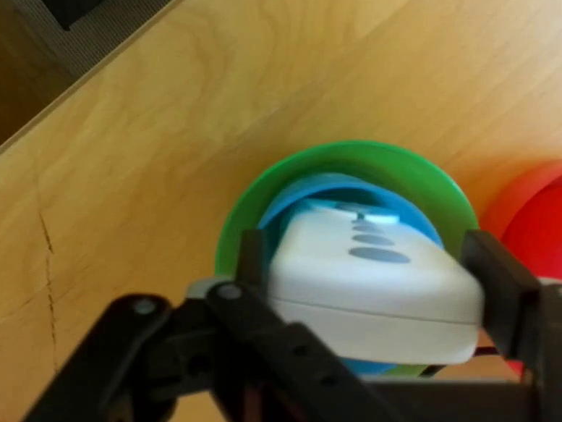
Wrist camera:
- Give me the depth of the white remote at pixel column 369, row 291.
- 141 millimeters.
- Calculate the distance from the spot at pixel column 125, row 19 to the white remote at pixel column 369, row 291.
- 979 millimeters.
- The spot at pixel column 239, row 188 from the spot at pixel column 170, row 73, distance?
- 66 millimeters.
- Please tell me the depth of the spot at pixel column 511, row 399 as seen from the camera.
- 93 millimeters.
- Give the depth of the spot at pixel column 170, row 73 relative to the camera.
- 255 millimeters.
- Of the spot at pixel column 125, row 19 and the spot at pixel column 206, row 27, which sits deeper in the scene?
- The spot at pixel column 125, row 19.
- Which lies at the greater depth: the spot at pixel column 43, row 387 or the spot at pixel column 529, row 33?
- The spot at pixel column 43, row 387.
